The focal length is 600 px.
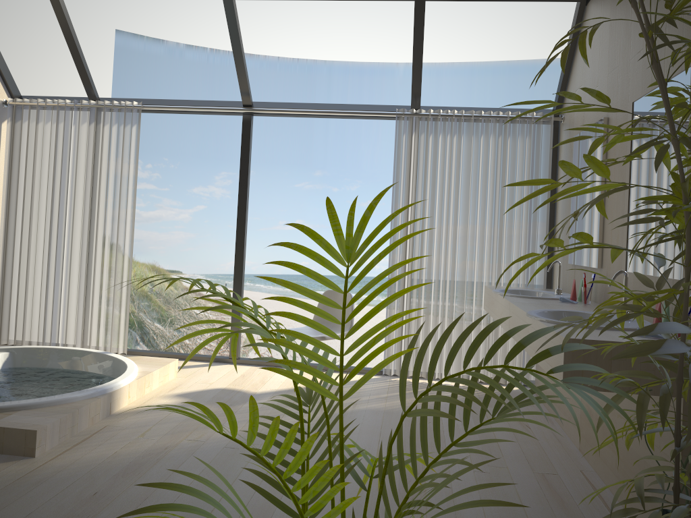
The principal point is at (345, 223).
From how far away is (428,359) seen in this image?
180 inches

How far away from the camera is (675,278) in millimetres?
2452

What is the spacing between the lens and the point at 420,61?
14.6 feet

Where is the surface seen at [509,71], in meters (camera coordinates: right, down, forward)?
(3.96, -3.66, 14.46)

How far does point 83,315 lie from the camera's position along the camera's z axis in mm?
4905

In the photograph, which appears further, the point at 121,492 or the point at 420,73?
the point at 420,73

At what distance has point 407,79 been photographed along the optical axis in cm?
1506

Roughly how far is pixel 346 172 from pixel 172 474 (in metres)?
12.8

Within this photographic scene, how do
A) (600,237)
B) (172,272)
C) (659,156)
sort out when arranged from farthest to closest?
1. (172,272)
2. (600,237)
3. (659,156)

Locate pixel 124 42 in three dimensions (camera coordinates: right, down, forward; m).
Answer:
(-5.09, -4.16, 13.77)

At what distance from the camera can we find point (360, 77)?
15204 millimetres

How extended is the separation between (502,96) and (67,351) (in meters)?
12.3

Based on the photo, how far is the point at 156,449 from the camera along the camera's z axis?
2.91m

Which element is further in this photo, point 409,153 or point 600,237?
point 409,153

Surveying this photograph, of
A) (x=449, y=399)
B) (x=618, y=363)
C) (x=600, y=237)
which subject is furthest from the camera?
(x=600, y=237)

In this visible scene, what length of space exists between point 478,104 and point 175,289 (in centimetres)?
863

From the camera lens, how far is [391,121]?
49.5ft

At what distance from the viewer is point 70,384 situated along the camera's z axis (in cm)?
394

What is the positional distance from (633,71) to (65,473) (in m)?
3.29

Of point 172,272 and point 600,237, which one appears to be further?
point 172,272

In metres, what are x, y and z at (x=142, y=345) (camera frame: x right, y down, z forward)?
(-4.79, 2.88, 14.05)

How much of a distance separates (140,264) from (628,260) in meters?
12.7

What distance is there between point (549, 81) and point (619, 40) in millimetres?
11573
